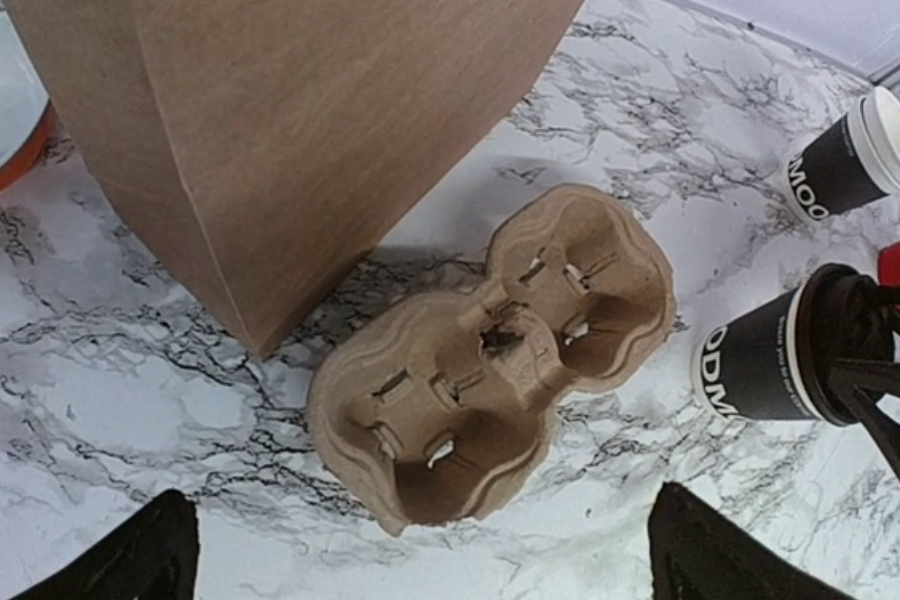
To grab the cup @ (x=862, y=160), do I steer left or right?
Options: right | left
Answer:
right
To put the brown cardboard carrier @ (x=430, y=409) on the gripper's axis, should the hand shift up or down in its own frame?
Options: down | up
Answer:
down
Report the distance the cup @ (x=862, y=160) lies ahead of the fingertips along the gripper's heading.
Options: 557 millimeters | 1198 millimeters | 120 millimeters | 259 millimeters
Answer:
259 millimeters
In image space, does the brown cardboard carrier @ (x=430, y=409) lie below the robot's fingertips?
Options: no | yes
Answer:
no
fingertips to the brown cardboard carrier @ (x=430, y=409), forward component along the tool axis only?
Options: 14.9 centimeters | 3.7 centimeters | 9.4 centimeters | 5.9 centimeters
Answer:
14.9 centimeters
